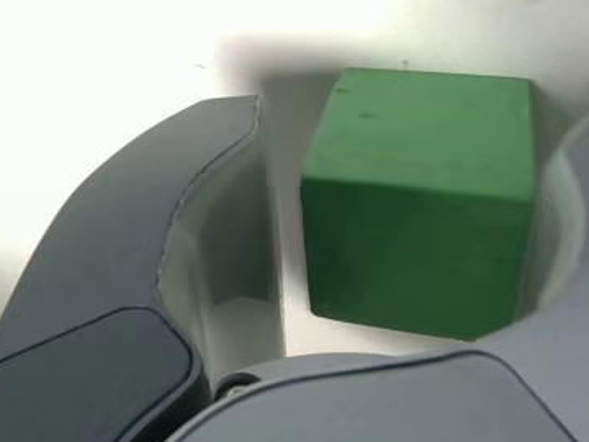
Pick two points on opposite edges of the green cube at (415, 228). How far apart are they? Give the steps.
Physical span ≈ 5.3 cm
Opposite edges: (409, 330), (425, 73)
Span in the image = √((425 - 409)² + (330 - 73)²) = 257 px
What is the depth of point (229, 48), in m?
0.150
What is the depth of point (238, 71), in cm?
15.3
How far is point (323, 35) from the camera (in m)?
0.141
